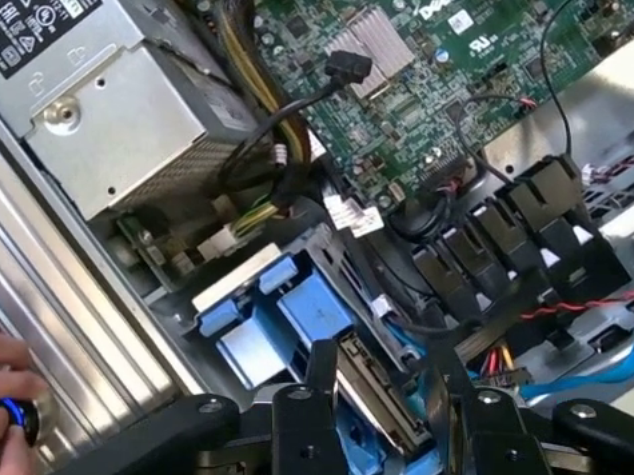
**Question:** Need depth of the disk located at x=378, y=400 from the camera. A rough figure will do. Write numbers in words.
**Answer:** twenty-three centimetres

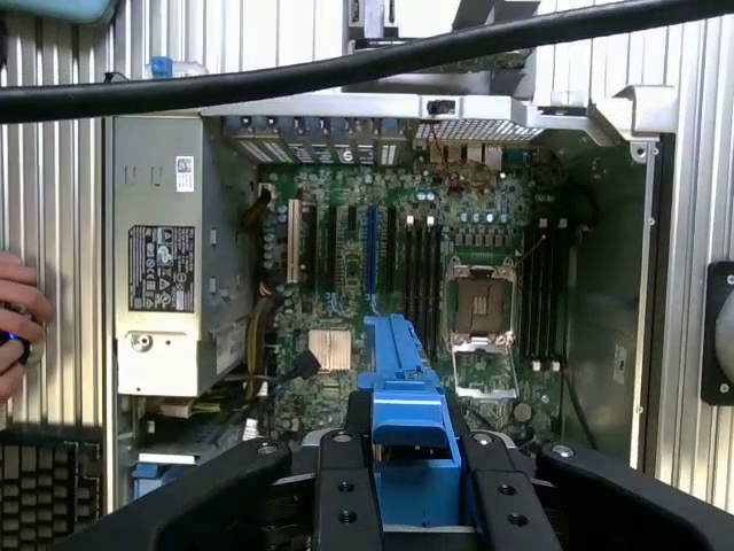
**Question:** Need depth of the power supply located at x=172, y=277 from the camera. A rough figure will do. Write numbers in words.
**Answer:** thirty-three centimetres

